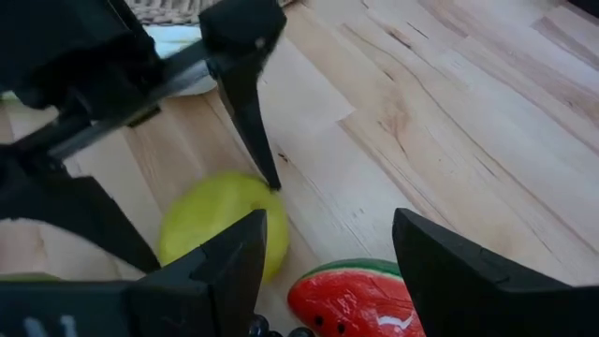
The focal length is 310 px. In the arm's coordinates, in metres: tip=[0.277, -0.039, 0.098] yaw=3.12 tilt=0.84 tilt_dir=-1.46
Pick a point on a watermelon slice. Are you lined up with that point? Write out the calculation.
Watermelon slice: pixel (356, 300)
Spot straight below the gripper: (342, 260)
Gap right in the picture ≈ 0.006 m
Gap up in the picture ≈ -0.021 m
Picture right, in the arm's axes = (cos(yaw), sin(yaw)) = (cos(3.12), sin(3.12)) = (-1.000, 0.022)
Picture up, in the arm's axes = (-sin(yaw), cos(yaw)) = (-0.022, -1.000)
Move = gap right × picture right + gap up × picture up = 0.006 × (-1.000, 0.022) + (-0.021) × (-0.022, -1.000) = (-0.006, 0.021) m
Target = tip + move = (0.277, -0.039) + (-0.006, 0.021) = (0.271, -0.018) m
Distance to move = √((-0.006)² + 0.021²) = 0.022 m
Lined up (within 0.02 m)? 0.022 ≥ 0.02, so no
